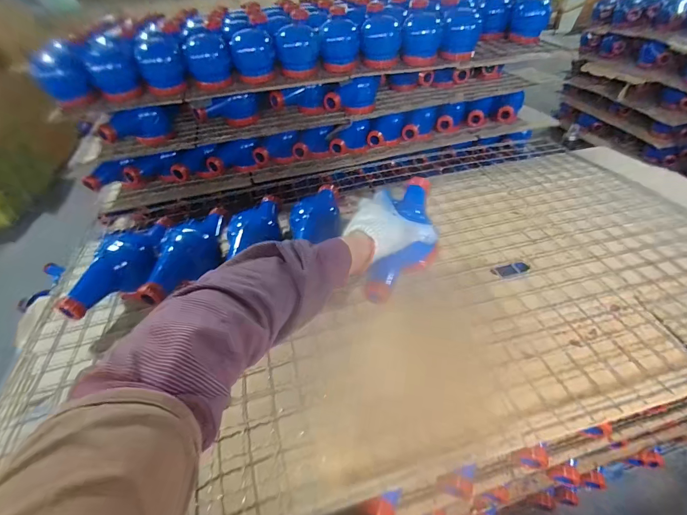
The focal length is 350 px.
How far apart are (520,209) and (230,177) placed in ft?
2.156

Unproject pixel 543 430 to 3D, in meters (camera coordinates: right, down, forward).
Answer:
(0.220, 0.191, 0.383)

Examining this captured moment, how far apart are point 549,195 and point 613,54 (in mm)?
1057

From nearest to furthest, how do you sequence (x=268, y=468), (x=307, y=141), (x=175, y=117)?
(x=268, y=468) < (x=175, y=117) < (x=307, y=141)

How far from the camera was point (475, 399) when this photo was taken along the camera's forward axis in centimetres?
42.7

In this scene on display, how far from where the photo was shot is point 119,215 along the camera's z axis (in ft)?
2.655

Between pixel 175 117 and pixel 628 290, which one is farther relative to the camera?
pixel 175 117

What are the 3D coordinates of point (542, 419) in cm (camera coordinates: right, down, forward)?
(22.7, 18.5, 39.6)

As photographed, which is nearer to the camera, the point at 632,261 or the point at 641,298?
the point at 641,298

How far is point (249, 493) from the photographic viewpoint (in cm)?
36.4

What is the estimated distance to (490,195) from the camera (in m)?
0.743

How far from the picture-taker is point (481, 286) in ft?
1.815

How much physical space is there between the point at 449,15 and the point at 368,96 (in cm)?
23.8

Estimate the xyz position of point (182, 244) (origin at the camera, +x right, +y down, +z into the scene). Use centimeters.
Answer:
(-25.6, -2.1, 55.0)

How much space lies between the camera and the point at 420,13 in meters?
0.783

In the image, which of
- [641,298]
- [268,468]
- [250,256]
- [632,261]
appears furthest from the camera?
[632,261]

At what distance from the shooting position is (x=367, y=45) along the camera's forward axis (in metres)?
0.773

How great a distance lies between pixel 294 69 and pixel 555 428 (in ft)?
2.567

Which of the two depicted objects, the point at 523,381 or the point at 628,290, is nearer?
the point at 523,381

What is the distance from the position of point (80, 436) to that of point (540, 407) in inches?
17.66

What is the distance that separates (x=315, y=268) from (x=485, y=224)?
449 mm

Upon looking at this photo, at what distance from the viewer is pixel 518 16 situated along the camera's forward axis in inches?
33.62

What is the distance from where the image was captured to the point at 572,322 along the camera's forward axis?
493mm
